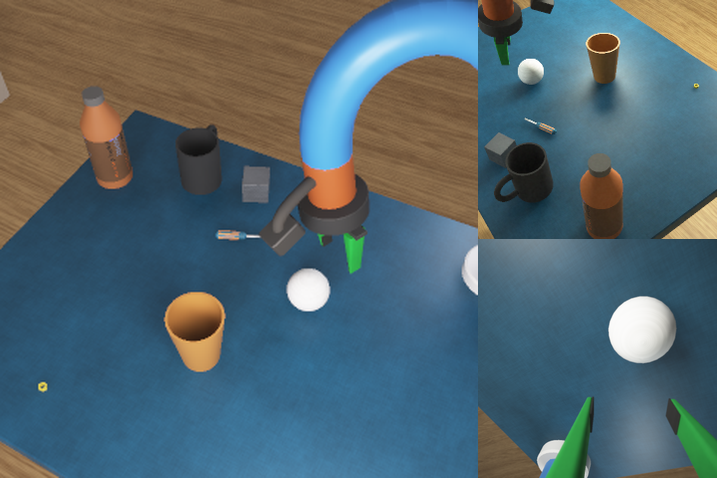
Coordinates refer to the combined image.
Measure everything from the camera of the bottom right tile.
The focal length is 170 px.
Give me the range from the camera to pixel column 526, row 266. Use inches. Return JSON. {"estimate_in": 6.7}
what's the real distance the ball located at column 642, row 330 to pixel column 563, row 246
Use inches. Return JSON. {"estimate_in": 4.3}
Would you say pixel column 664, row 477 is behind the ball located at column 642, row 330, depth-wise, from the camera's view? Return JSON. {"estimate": true}
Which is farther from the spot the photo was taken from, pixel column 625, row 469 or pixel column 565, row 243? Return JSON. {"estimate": "pixel column 625, row 469"}
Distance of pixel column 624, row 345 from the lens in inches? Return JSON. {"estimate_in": 5.1}
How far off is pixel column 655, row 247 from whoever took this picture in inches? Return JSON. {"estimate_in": 5.6}
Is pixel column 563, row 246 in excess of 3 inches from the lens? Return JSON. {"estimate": true}
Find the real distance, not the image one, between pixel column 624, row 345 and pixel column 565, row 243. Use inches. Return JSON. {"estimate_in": 4.3}
